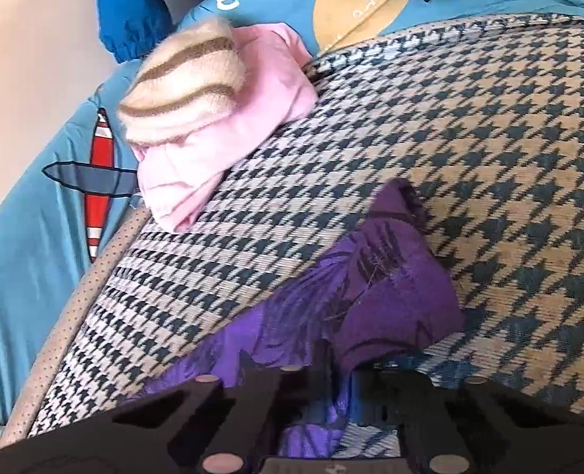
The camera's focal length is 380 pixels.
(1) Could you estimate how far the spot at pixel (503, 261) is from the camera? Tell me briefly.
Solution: About 0.154 m.
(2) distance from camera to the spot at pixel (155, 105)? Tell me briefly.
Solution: Around 0.377 m.
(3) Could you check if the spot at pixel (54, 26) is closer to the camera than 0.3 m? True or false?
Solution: False.
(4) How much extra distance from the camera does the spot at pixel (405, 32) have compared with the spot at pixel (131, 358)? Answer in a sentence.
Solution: The gap is 0.075 m.
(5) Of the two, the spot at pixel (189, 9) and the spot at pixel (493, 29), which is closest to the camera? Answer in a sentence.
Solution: The spot at pixel (493, 29) is nearer.
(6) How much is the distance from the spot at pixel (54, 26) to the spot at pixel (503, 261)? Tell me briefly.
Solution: roughly 0.695 m
